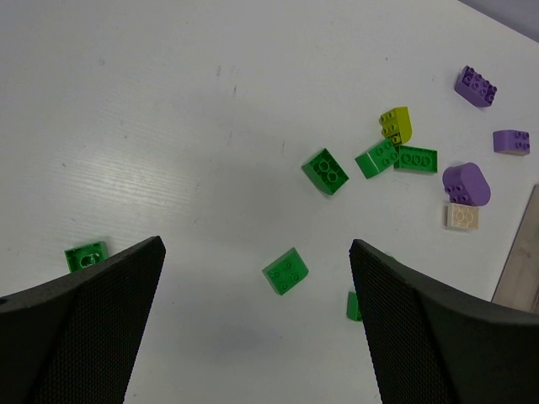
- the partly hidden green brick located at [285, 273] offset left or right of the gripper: right 0.9 inches
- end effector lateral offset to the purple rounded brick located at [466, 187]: right 10.6 inches
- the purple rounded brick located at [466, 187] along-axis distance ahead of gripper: 8.6 inches
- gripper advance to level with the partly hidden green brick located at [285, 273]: 3.6 inches
